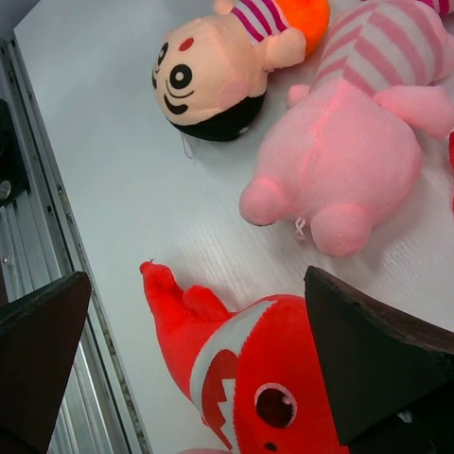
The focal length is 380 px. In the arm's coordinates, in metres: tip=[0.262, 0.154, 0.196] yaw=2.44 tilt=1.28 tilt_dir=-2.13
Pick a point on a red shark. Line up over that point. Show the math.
Red shark: at (254, 388)
Going straight down, the gripper lands at: (266, 310)
Gap right in the image ≈ -0.007 m
Gap up in the image ≈ -0.043 m
Image right, in the arm's axes = (cos(yaw), sin(yaw)) = (cos(2.44), sin(2.44)) = (-0.764, 0.645)
Image up, in the arm's axes = (-sin(yaw), cos(yaw)) = (-0.645, -0.764)
Move = gap right * image right + gap up * image up = -0.007 * (-0.764, 0.645) + (-0.043) * (-0.645, -0.764) = (0.033, 0.028) m
Goal = tip + move = (0.262, 0.154) + (0.033, 0.028) = (0.295, 0.182) m
Length of the move = sqrt(0.033^2 + 0.028^2) = 0.043 m
Lined up already (within 0.02 m)? 0.043 >= 0.02, so no
